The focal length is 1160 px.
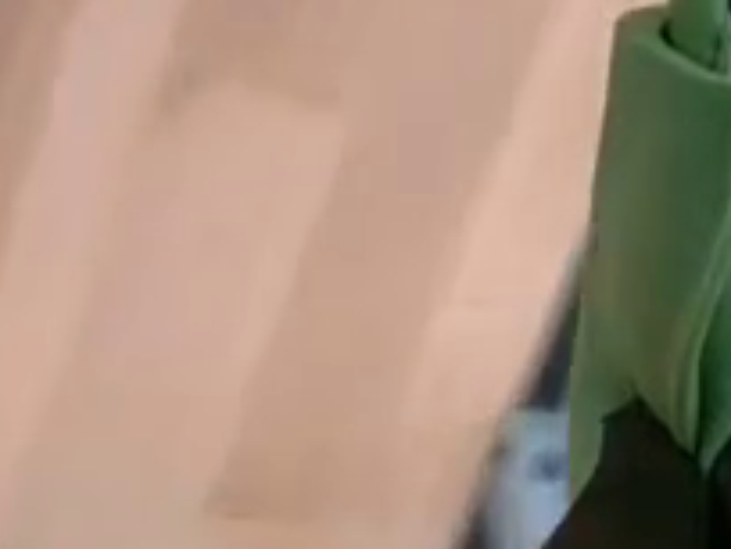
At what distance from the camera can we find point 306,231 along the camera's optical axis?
295 mm

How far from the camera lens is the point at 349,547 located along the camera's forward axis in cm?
34.9

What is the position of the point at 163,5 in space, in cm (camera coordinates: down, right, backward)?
(-5.6, -4.1, -25.4)

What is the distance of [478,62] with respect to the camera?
0.30m

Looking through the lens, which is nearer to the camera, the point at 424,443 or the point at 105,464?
the point at 105,464

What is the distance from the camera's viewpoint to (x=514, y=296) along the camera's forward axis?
337 mm

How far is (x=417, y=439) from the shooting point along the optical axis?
1.128 feet

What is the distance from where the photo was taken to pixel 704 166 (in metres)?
0.09

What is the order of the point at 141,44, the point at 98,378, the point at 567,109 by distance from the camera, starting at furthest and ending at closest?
1. the point at 567,109
2. the point at 98,378
3. the point at 141,44

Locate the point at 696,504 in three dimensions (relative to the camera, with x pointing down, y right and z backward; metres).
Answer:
(0.016, 0.024, -0.080)

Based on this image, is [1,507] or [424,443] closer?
[1,507]

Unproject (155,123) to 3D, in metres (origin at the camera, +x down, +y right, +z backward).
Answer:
(-0.033, -0.044, -0.265)

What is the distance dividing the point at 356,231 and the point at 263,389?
0.156ft

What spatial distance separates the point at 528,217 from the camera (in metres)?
0.33

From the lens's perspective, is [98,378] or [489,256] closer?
[98,378]

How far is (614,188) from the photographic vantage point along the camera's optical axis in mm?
91

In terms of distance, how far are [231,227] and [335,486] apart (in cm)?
9.0

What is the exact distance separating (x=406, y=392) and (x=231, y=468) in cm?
5.3

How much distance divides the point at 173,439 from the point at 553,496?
0.392ft

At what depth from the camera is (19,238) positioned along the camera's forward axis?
263mm

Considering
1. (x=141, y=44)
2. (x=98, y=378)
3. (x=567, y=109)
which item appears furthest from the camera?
(x=567, y=109)

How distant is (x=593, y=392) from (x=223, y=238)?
0.19 m

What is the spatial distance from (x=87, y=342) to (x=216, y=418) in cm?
4.2
